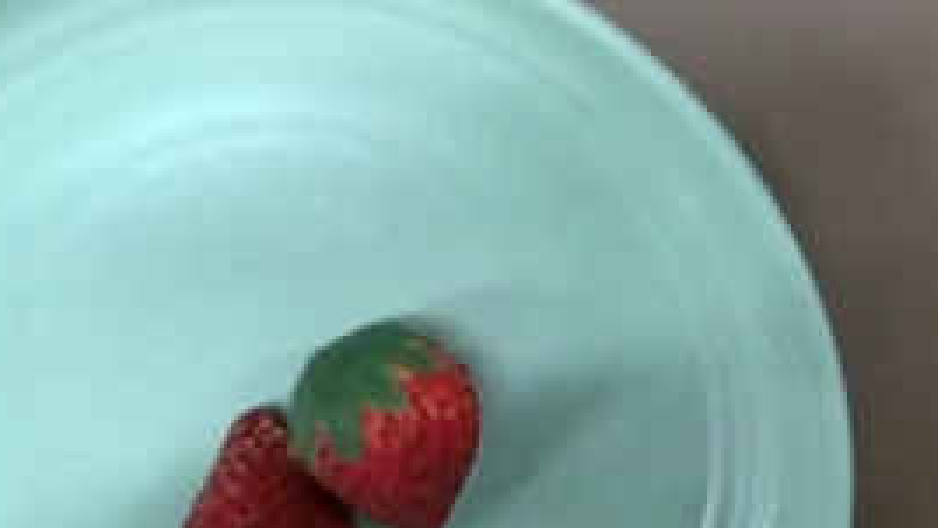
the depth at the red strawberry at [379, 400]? Approximately 23 cm
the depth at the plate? Approximately 24 cm
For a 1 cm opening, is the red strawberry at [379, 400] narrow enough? No
